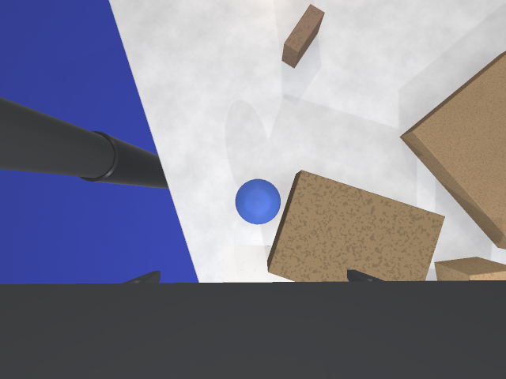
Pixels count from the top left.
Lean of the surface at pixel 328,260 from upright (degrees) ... 90
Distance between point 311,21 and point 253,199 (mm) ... 300
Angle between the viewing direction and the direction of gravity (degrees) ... 3
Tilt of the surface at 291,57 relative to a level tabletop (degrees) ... 90
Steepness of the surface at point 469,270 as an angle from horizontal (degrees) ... 89
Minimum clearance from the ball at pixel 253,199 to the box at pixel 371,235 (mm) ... 11
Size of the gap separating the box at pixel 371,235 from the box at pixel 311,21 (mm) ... 191
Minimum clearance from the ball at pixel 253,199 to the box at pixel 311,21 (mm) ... 212
